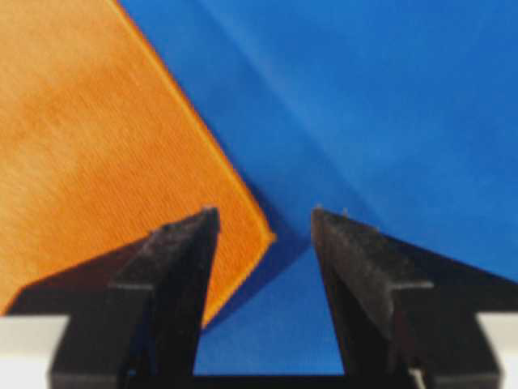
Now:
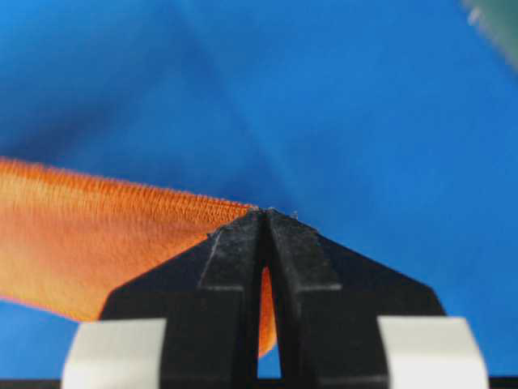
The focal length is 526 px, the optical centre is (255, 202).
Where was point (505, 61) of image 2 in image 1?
out of view
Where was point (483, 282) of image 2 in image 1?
[511, 135]
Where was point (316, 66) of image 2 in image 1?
out of view
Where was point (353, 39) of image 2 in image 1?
out of view
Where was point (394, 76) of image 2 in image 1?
out of view
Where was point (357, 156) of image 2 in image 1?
[349, 12]
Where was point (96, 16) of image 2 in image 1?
out of view
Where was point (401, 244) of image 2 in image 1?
[408, 102]
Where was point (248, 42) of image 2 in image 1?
out of view
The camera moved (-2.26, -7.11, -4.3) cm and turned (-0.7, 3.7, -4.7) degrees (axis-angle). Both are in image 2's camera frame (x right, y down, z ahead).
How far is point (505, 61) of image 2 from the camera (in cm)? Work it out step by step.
Match in image 1: out of view, so can't triangulate
Estimated depth ≈ 33.9 cm
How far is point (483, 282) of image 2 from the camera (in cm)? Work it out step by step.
Match in image 1: (511, 135)
Lens distortion: small
With the camera's turn undone = (511, 135) rotated by (0.7, -3.7, 4.7) degrees = (475, 150)
Shift in y = 150 - 282 = -132 px
Pixels from centre = 150 - 202 = -52 px
Depth = (focal length * move down - pixels from centre * move ahead) / shift = (526 * (-7.11) - (-52) * (-4.3)) / (-132) = (-3739.86 - 223.6) / (-132) = -3963.46 / (-132) = 30.0 cm
